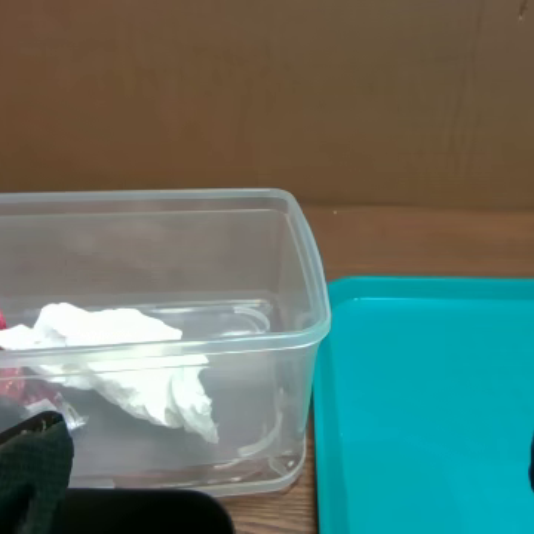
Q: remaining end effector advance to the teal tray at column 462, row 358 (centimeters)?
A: Roughly 23.0 cm.
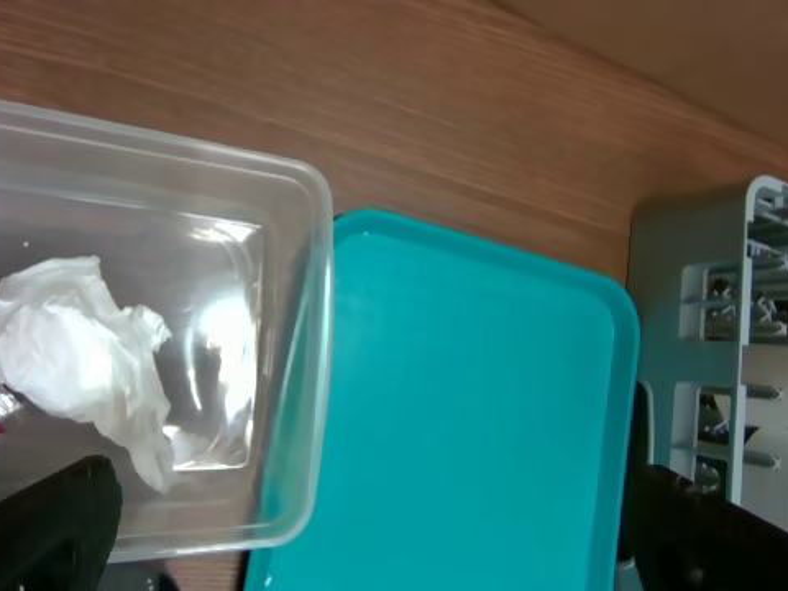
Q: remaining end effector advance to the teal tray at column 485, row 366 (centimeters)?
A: Roughly 28.1 cm.
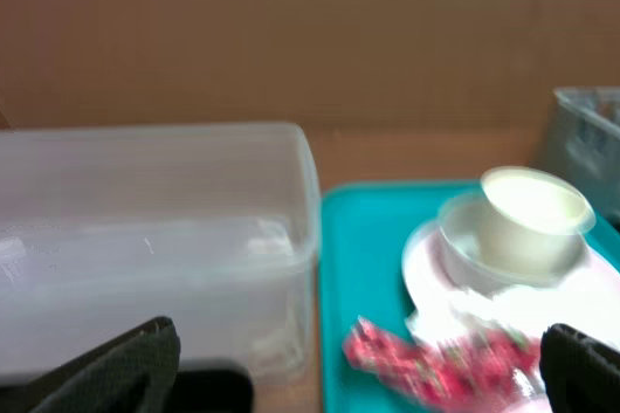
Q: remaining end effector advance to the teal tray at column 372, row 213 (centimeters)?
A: Roughly 29.9 cm.
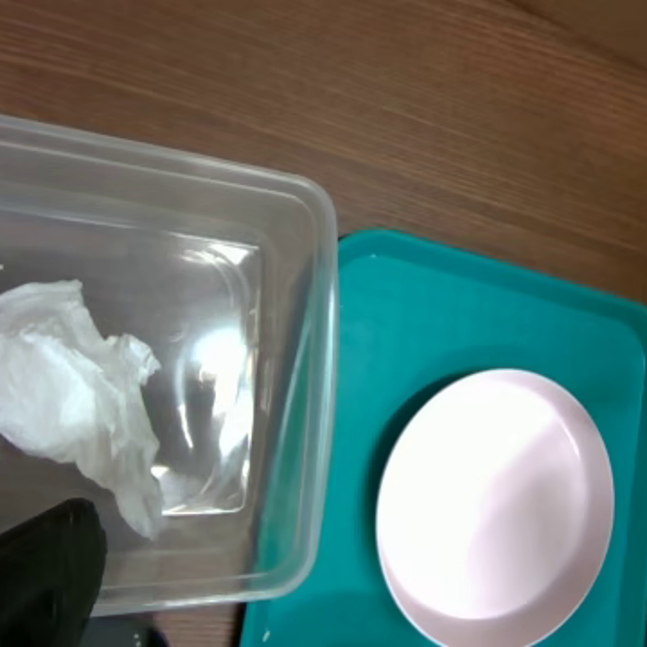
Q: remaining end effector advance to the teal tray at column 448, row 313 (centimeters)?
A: Roughly 29.7 cm.
